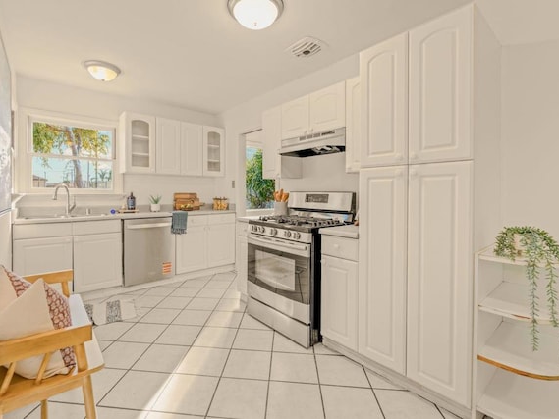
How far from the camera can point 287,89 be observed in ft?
12.2

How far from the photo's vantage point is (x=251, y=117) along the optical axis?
4.35 metres

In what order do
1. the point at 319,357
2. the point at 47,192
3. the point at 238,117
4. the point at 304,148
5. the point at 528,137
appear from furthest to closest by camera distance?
the point at 238,117, the point at 47,192, the point at 304,148, the point at 319,357, the point at 528,137

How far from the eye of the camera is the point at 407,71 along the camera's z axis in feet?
5.99

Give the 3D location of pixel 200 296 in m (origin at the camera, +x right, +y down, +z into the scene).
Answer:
(-0.93, 1.03, 3.48)

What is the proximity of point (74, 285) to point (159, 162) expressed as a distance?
6.24 feet

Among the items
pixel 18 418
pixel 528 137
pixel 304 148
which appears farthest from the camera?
pixel 304 148

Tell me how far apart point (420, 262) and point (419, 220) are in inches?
9.7

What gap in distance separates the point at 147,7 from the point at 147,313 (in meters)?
2.69

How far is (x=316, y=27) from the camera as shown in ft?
8.26

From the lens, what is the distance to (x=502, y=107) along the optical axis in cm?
196

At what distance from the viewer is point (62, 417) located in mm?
1573

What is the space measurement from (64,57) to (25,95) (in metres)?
0.99

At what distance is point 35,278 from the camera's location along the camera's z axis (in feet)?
5.74

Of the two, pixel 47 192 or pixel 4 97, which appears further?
pixel 47 192

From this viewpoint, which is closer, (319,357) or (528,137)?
(528,137)

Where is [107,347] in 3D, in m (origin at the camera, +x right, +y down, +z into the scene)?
(-1.35, 1.09, 2.29)

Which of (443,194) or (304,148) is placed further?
(304,148)

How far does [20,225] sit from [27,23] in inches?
71.8

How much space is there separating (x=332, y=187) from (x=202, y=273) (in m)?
2.37

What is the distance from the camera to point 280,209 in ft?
11.5

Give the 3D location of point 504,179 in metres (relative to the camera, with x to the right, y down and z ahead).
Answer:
(1.43, -0.19, 1.98)

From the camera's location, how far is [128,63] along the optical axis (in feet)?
10.1
